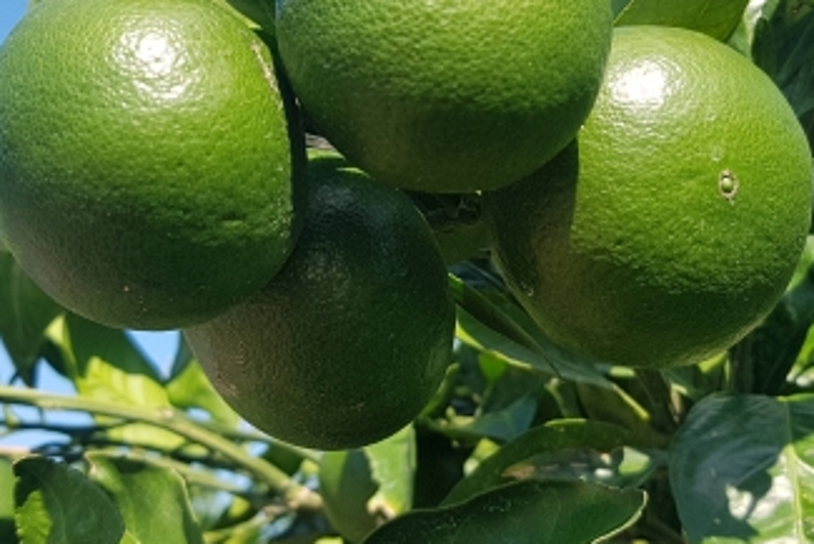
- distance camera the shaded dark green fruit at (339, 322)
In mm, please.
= 362
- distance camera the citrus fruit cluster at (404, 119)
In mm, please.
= 335
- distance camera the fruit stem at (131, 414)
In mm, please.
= 628
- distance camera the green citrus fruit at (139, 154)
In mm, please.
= 334
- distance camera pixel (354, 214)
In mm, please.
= 366
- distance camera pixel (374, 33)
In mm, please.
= 334
